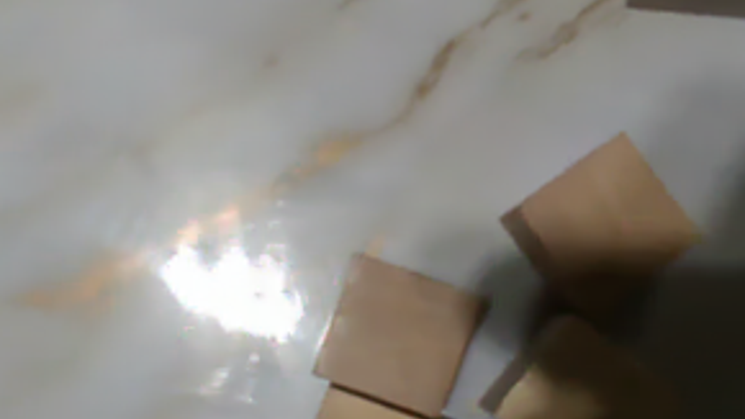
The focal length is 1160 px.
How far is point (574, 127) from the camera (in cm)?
28.7
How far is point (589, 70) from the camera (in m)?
0.286
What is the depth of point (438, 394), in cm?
26.1
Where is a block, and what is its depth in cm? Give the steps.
Location: (407, 320)
Opposite edges: (335, 314), (460, 359)
Size in the image = √((460 - 335)² + (359 - 314)²) = 133 px
Physical size ≈ 3.0 cm
Depth = focal length × physical size / size in the image = 1160 × 3.0 / 133 = 26.2 cm
